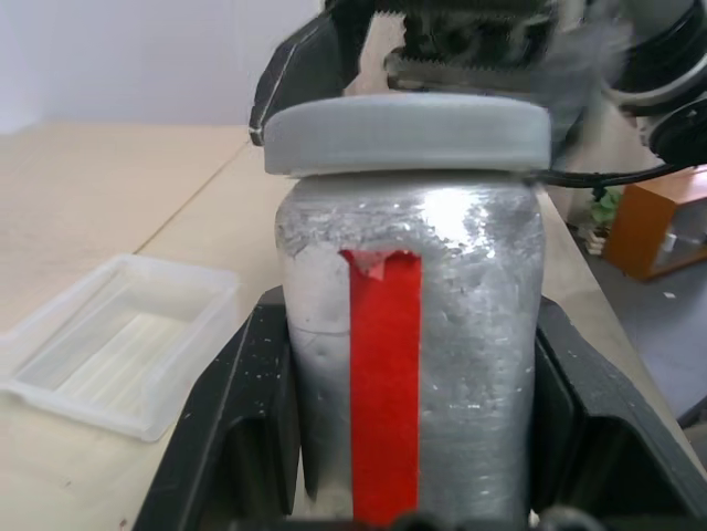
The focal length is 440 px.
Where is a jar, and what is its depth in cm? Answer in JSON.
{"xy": [402, 366], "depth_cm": 5.9}
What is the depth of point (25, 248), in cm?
38.3
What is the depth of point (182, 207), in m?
0.44
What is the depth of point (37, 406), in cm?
23.0
